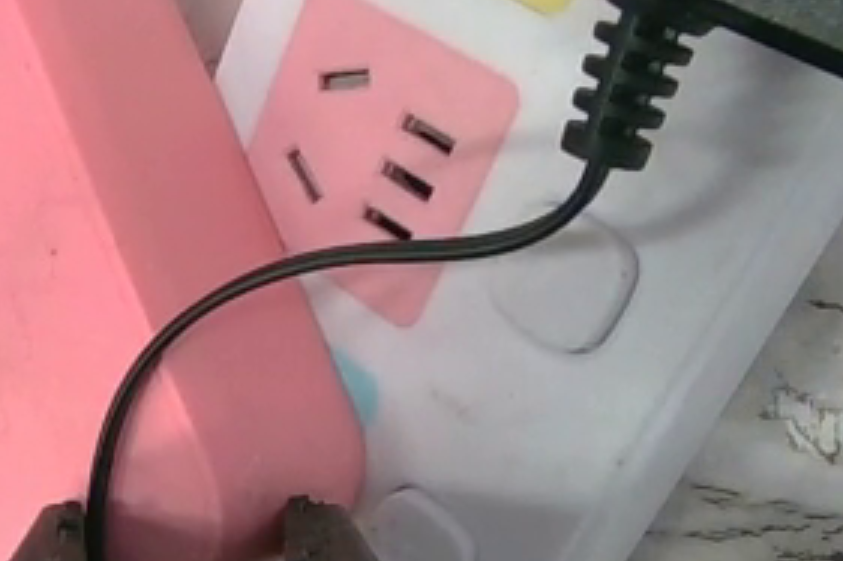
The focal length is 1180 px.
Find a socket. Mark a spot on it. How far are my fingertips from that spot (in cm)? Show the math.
Where the fingertips would meet: at (221, 534), depth ≈ 14.9 cm
Socket: at (382, 130), depth ≈ 13.7 cm
Forward = object depth - fingertip depth = 13.7 - 14.9 = -1.2 cm
Right of the fingertips ≈ 1.9 cm
Down from the fingertips ≈ -4.8 cm
Straight-line distance = √(forward² + right² + down²) = √((-1.2)² + 1.9² + (-4.8)²) = 5.3 cm
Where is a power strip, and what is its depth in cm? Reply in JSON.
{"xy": [541, 388], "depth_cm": 13.6}
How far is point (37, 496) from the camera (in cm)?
14.7
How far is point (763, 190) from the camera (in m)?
0.12
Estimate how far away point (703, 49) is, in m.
0.12
